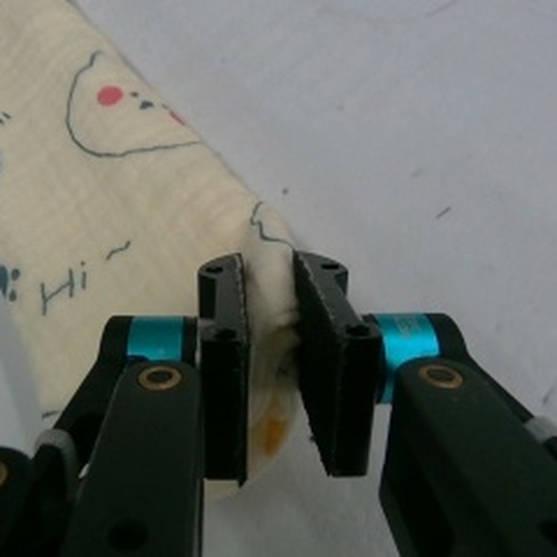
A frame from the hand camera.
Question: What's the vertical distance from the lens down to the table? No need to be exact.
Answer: 12 centimeters

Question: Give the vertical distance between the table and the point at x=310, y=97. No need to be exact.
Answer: 0 centimeters

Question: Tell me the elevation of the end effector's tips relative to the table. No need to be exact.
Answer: 2 centimeters

